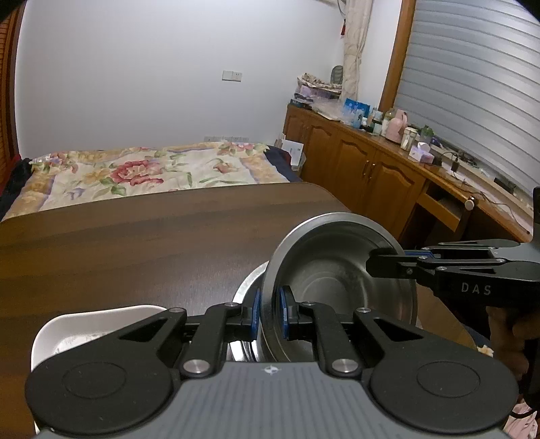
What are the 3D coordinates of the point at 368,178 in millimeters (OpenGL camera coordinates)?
(616, 357, -1495)

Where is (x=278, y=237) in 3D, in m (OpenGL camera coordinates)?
(0.009, -0.004, -0.370)

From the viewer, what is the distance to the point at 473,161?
47.02 inches

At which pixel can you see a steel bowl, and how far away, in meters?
[338,274], 0.199 meters

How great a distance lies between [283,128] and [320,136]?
0.595m

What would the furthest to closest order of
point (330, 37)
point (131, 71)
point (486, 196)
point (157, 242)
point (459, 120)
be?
point (330, 37), point (131, 71), point (459, 120), point (486, 196), point (157, 242)

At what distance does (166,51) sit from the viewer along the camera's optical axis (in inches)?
57.12

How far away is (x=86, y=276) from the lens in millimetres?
233

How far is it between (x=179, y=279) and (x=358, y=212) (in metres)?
1.536

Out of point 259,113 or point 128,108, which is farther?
point 259,113

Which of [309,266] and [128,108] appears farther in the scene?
[128,108]

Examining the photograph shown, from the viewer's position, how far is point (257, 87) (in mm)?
1975

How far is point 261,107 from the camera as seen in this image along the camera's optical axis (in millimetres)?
2118

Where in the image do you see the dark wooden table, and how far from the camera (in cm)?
[135, 236], 30.7 cm

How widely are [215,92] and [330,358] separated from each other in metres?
2.247

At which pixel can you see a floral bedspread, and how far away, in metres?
[152, 169], 1.074 metres

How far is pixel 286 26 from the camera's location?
167.1cm

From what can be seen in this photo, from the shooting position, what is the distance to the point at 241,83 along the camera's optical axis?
1.900 m

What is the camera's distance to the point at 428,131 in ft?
4.325

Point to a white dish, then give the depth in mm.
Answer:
(84, 324), 163 mm

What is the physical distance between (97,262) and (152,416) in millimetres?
286
